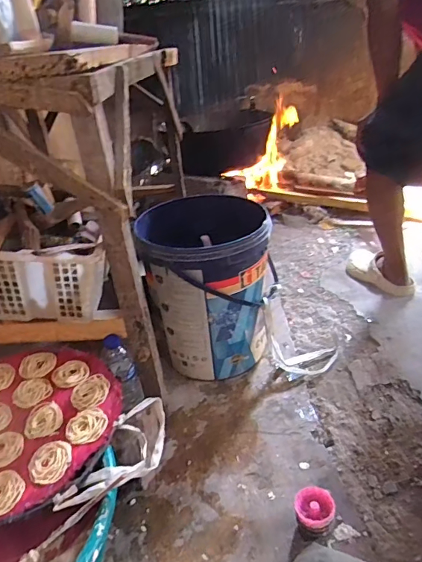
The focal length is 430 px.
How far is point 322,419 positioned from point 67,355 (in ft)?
1.871

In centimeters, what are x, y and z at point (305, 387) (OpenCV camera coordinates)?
(22.7, 25.7, 103.2)

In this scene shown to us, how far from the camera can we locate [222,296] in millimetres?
929

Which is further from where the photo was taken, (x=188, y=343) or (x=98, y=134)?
(x=188, y=343)

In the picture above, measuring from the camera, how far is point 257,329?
105.0 cm

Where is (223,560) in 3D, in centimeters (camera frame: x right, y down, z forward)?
(2.0, 46.0, 70.6)

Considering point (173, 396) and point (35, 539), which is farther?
point (173, 396)

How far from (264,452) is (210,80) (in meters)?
1.915

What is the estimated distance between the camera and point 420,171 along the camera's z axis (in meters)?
1.143

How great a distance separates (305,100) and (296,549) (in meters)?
2.407

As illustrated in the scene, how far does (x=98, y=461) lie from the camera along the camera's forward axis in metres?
0.682

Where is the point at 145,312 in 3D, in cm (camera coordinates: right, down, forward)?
(-13.3, 6.4, 86.6)

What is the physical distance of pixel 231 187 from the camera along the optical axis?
1.878 meters

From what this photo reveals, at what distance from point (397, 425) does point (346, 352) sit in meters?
0.247

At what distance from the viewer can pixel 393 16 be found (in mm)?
1050

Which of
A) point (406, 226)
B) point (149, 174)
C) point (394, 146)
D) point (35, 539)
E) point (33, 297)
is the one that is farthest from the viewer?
point (149, 174)

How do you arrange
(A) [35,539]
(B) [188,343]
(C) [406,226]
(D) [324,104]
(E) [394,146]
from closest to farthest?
(A) [35,539] → (B) [188,343] → (E) [394,146] → (C) [406,226] → (D) [324,104]

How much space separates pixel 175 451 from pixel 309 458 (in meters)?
0.273

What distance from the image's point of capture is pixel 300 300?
1358mm

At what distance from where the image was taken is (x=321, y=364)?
1113mm

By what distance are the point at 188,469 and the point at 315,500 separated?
0.261m

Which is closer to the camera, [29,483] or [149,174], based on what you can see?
[29,483]

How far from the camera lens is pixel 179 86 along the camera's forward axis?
7.619ft
